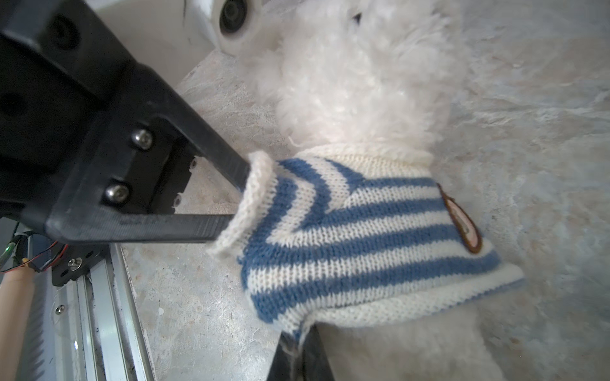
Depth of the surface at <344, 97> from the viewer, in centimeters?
approximately 11.0 centimeters
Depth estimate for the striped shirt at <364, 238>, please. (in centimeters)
approximately 8.1 centimeters
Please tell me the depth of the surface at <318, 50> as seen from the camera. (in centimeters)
approximately 11.6 centimeters
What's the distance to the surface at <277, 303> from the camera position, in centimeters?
approximately 7.2 centimeters
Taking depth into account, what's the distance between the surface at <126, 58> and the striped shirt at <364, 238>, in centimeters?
approximately 10.7 centimeters
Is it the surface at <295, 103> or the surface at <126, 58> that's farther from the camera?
the surface at <295, 103>
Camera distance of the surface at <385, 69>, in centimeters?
approximately 10.6 centimeters
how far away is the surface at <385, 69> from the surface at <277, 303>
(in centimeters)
approximately 10.6 centimeters
